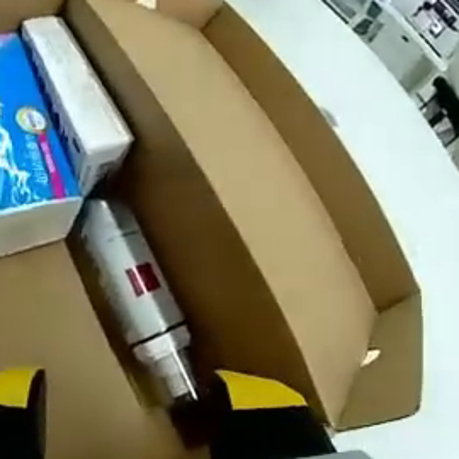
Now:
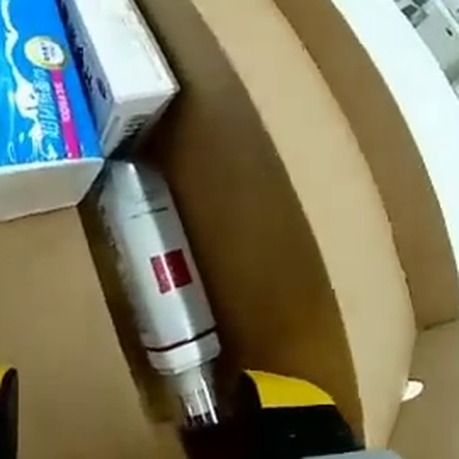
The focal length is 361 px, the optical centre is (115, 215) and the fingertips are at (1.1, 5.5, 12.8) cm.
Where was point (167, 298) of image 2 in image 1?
[142, 300]
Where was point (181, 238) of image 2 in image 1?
[148, 254]
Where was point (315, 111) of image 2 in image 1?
[251, 137]
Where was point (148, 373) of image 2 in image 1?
[135, 366]
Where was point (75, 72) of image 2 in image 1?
[54, 133]
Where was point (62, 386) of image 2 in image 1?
[64, 381]
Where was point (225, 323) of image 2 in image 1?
[191, 316]
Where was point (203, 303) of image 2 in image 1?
[171, 302]
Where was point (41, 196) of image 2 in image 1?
[38, 231]
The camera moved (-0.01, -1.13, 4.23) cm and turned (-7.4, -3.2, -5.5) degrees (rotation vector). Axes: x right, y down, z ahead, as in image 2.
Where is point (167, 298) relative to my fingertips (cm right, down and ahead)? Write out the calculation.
Match in image 1: (142, 300)
Lens distortion: small
With the camera's turn undone = (142, 300) rotated by (7.4, 3.2, 5.5) degrees = (156, 255)
Disparity in y = 255 − 298 = -43 px
Pixels from centre = 255 − 215 = 40 px
Depth = (focal length × move down − pixels from centre × move ahead) / disparity = (361 × (-1.13) − 40 × 4.23) / (-43) = (-407.93 − 169.2) / (-43) = -577.13 / (-43) = 13.4 cm
Right of the camera = (x − centre x) × depth / focal length = (167 − 115) × 13.4 / 361 = 1.9 cm
Down from the camera = (y − centre y) × depth / focal length = (298 − 215) × 13.4 / 361 = 3.1 cm
Offset = (right, down, depth) − fingertips = (1.9, 3.1, 13.4) − (1.1, 5.5, 12.8) = (0.8, -2.4, 0.6) cm
Between the fingers? no
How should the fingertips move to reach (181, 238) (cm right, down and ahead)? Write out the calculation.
Match in image 1: (148, 254)
Lens distortion: small
With the camera's turn undone = (148, 254) rotated by (7.4, 3.2, 5.5) degrees = (167, 211)
Disparity in y = 211 − 238 = -27 px
Pixels from centre = 211 − 215 = -4 px
Depth = (focal length × move down − pixels from centre × move ahead) / disparity = (361 × (-1.13) − (-4) × 4.23) / (-27) = (-407.93 − (-16.92)) / (-27) = -391.01 / (-27) = 14.5 cm
Right of the camera = (x − centre x) × depth / focal length = (181 − 115) × 14.5 / 361 = 2.7 cm
Down from the camera = (y − centre y) × depth / focal length = (238 − 215) × 14.5 / 361 = 0.9 cm
Offset = (right, down, depth) − fingertips = (2.7, 0.9, 14.5) − (1.1, 5.5, 12.8) = (1.6, -4.6, 1.7) cm
Between the fingers? no
